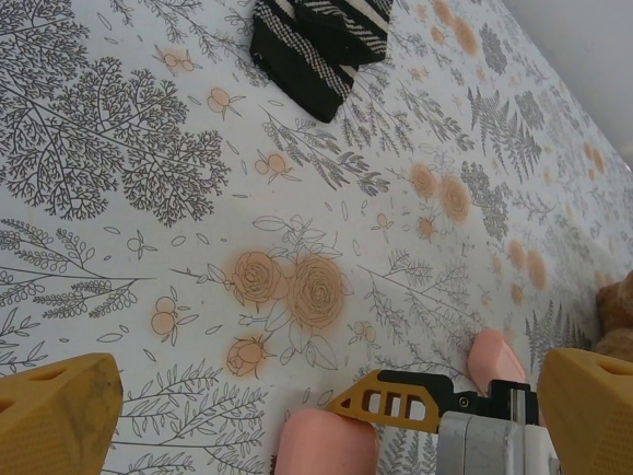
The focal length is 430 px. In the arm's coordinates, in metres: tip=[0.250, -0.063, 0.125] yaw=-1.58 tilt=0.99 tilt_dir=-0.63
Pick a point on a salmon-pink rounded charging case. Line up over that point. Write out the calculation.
Salmon-pink rounded charging case: at (323, 442)
Where the gripper would land: (145, 363)
Offset right in the picture ≈ 0.081 m
Offset up in the picture ≈ -0.038 m
Picture right, in the arm's axes = (cos(yaw), sin(yaw)) = (cos(-1.58), sin(-1.58)) = (-0.009, -1.000)
Picture up, in the arm's axes = (-sin(yaw), cos(yaw)) = (1.000, -0.009)
Move = offset right * picture right + offset up * picture up = 0.081 * (-0.009, -1.000) + (-0.038) * (1.000, -0.009) = (-0.039, -0.081) m
Target = tip + move = (0.250, -0.063) + (-0.039, -0.081) = (0.211, -0.144) m
Distance to move = sqrt((-0.039)^2 + (-0.081)^2) = 0.090 m
Lined up to begin with (within 0.02 m)? 0.090 >= 0.02, so no
